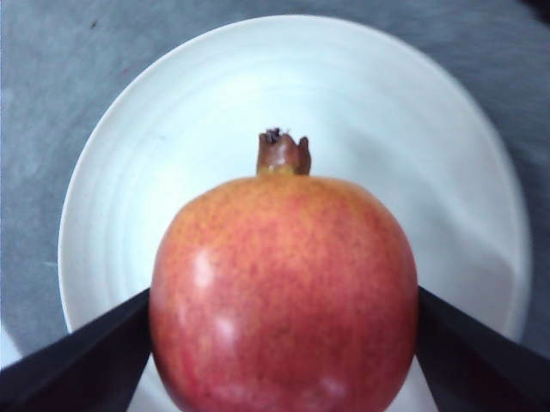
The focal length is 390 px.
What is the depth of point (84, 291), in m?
0.189
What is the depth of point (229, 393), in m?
0.081
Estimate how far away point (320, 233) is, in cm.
8.8
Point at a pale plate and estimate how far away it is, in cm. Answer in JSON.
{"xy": [392, 126], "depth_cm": 17.7}
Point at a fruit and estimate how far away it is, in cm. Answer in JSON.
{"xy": [284, 306], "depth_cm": 8.1}
